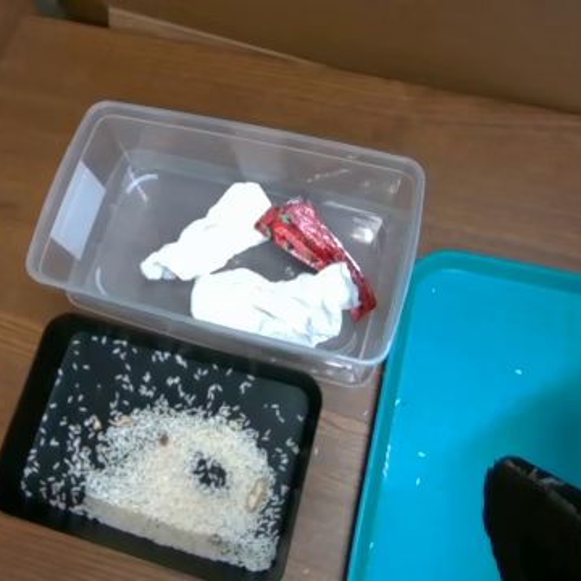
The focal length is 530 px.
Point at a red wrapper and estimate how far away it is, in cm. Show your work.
Position in the image: (291, 225)
Edges: (273, 207), (375, 300)
Size in pixels = √((375 - 273)² + (300 - 207)²) = 138 px
Actual size ≈ 13.3 cm
Depth = focal length · actual size / size in pixels = 530 · 13.3 / 138 = 51.1 cm
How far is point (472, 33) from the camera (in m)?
0.51
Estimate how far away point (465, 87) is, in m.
0.58
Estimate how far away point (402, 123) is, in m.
0.58
